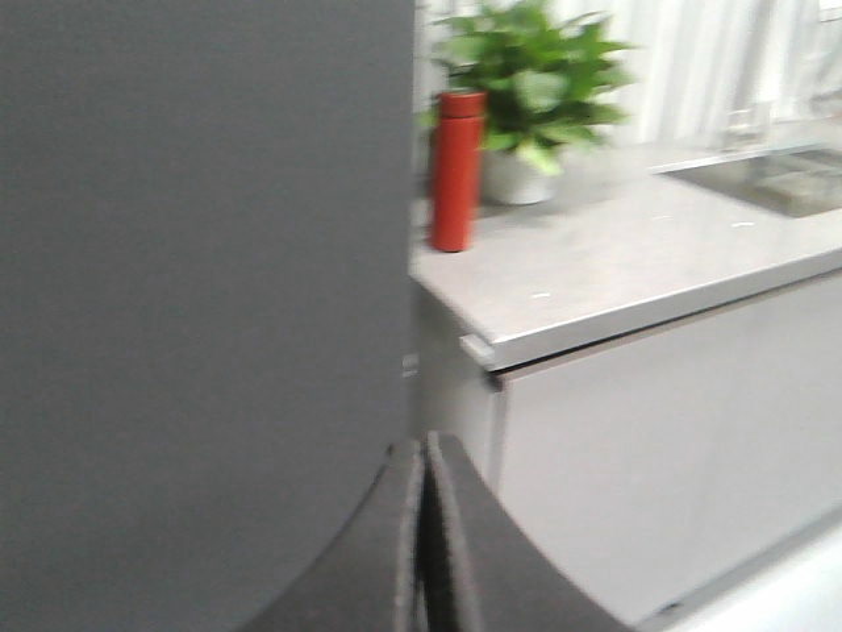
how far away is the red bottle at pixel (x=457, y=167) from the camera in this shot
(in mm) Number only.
912
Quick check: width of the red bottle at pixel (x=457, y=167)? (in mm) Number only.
71
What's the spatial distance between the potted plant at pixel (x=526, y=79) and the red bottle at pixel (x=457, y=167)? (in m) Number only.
0.188
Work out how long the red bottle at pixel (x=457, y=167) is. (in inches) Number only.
9.4
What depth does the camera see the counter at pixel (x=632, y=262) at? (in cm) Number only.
96.6
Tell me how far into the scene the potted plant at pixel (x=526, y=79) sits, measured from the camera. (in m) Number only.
0.969
